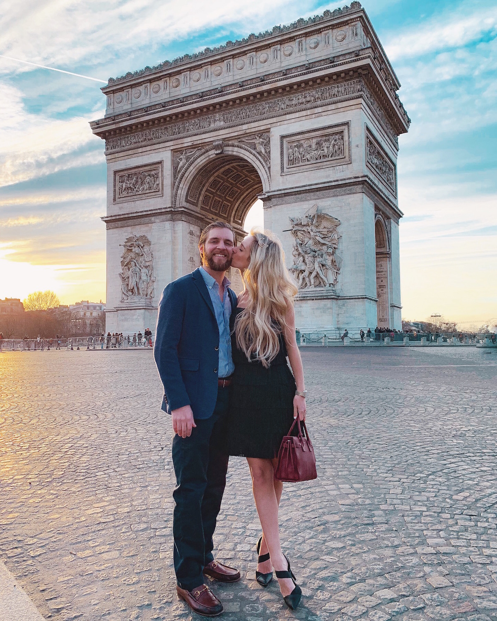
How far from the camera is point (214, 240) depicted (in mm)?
2336

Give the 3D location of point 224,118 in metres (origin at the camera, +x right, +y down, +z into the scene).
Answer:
(-1.15, -9.30, 24.97)

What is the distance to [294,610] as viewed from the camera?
1921 millimetres

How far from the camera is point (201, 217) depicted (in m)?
27.6

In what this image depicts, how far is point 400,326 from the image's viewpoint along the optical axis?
93.0 ft

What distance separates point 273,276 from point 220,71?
2564cm

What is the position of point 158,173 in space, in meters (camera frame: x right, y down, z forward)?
(-4.65, -7.07, 26.61)

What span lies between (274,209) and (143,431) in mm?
19704

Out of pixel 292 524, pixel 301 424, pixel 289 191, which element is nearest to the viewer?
pixel 301 424

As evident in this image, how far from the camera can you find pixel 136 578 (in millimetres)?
2109

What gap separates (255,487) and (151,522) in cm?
75

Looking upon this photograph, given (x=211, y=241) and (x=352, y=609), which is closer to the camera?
(x=352, y=609)

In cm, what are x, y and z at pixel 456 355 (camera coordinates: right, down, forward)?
(652, 141, 1616)

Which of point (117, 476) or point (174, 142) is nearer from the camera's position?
point (117, 476)

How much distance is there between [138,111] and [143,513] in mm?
26985

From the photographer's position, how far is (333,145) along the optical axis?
2217 cm

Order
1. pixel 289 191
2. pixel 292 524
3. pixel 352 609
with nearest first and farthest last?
pixel 352 609 < pixel 292 524 < pixel 289 191

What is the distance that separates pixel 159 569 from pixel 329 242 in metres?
20.5

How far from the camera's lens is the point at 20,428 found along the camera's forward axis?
16.5 ft

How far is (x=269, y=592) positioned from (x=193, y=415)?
771 millimetres

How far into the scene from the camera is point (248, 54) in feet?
79.9

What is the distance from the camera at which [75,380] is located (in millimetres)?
9703
